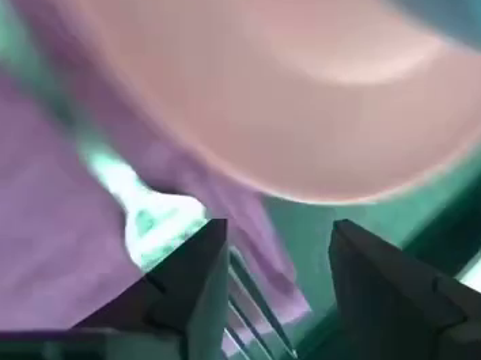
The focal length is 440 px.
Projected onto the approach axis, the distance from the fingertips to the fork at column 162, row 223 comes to 2.8 centimeters.
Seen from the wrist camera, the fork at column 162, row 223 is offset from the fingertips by 3.7 centimeters to the left.
